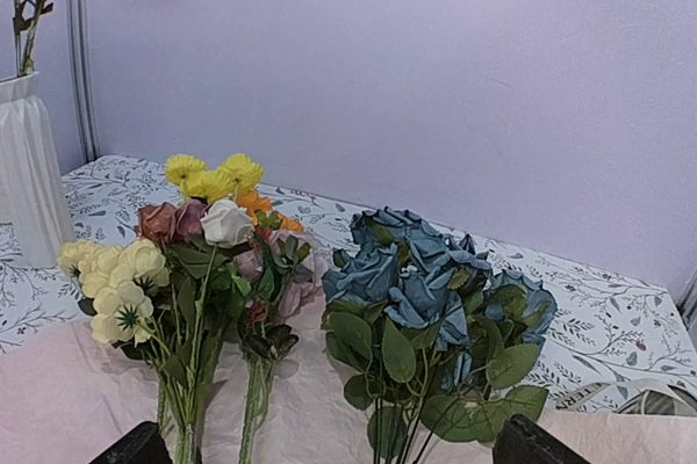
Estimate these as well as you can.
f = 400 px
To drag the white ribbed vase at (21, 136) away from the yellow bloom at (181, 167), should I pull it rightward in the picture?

no

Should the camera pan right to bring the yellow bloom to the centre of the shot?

no

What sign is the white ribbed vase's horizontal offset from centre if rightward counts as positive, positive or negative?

negative

